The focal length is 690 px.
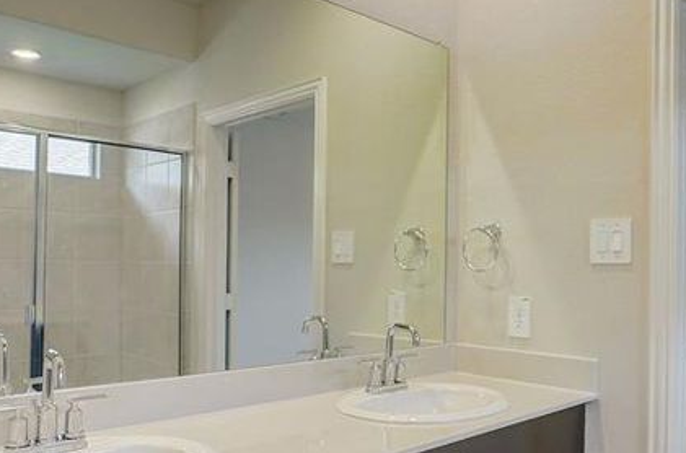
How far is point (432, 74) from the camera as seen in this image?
7.77 feet

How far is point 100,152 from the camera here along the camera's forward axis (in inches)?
65.3

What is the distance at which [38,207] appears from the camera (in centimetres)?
157

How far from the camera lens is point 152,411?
1.63 m

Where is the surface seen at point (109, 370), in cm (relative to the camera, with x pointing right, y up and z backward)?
(-52, -33, -161)

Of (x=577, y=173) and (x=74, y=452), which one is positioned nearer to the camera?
(x=74, y=452)

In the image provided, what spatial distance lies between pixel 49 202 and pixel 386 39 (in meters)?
1.15

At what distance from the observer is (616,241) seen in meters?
1.90

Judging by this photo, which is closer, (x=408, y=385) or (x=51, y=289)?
(x=51, y=289)

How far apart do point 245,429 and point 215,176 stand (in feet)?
2.17

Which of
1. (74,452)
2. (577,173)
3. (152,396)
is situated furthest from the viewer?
(577,173)

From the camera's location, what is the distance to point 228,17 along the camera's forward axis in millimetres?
1854

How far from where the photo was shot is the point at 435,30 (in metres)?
2.37

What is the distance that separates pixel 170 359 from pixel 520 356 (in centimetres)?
107

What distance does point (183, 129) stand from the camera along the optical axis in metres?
1.80

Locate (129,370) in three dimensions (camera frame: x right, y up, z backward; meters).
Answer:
(-0.48, -0.34, -1.64)

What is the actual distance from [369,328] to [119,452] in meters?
0.96

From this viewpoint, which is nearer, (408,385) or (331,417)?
(331,417)

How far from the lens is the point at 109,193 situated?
1.68m

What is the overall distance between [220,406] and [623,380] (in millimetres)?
1110

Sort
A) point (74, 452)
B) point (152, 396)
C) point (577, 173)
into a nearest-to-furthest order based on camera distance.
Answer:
1. point (74, 452)
2. point (152, 396)
3. point (577, 173)

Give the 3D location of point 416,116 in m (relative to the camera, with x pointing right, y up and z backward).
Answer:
(0.26, 0.37, -2.34)

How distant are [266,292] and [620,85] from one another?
1168 millimetres
